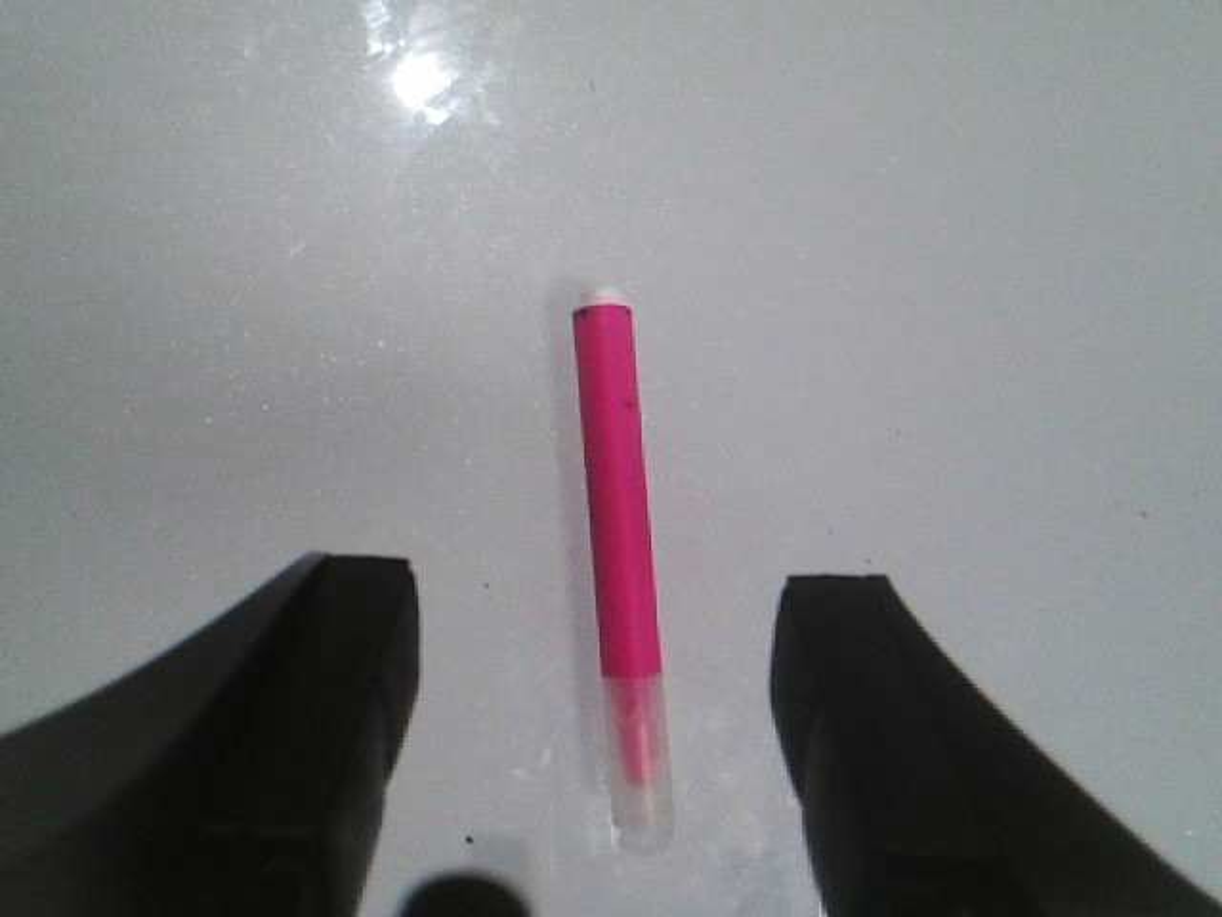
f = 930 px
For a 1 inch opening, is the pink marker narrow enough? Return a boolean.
True
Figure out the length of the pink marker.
5.6 inches
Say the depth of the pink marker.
9.4 inches
